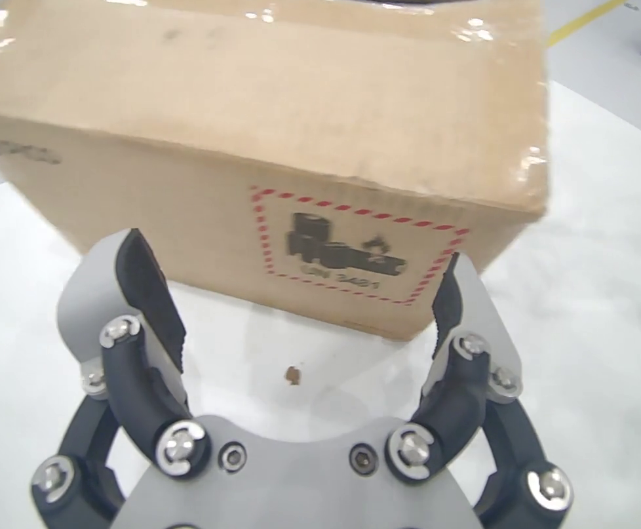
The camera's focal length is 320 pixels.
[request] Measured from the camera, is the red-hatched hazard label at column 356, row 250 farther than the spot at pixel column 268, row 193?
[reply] Yes.
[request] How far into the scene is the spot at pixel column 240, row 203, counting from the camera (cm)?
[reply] Around 15.0 cm.
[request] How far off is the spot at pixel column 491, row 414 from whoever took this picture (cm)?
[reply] Around 8.7 cm.
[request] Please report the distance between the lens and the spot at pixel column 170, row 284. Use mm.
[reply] Around 270 mm.
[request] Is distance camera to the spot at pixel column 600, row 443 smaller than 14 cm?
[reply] No.
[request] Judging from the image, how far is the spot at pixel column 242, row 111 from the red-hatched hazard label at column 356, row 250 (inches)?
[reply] Around 3.4 in.
